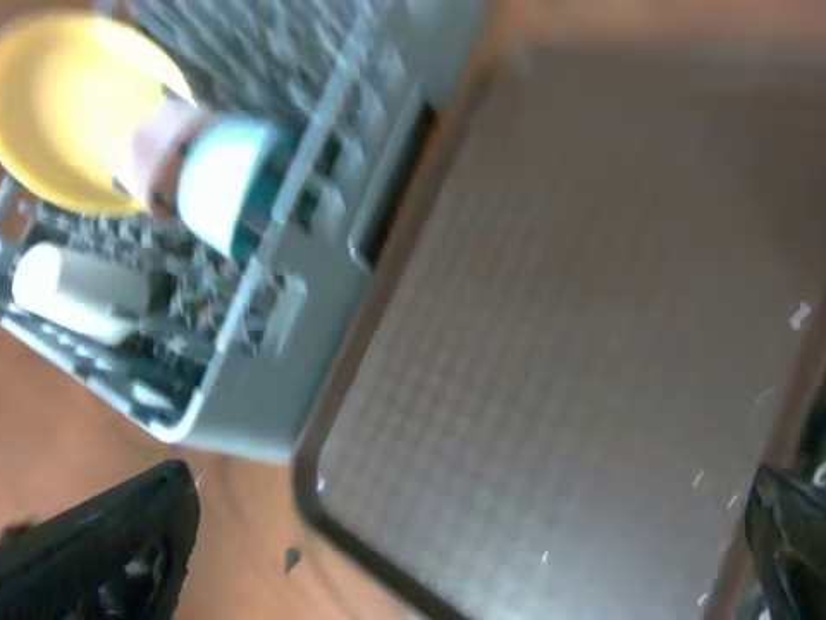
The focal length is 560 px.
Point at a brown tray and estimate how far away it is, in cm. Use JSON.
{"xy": [579, 372], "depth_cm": 34.7}
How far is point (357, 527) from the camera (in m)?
0.388
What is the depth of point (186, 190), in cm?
41.7
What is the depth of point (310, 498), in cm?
41.1
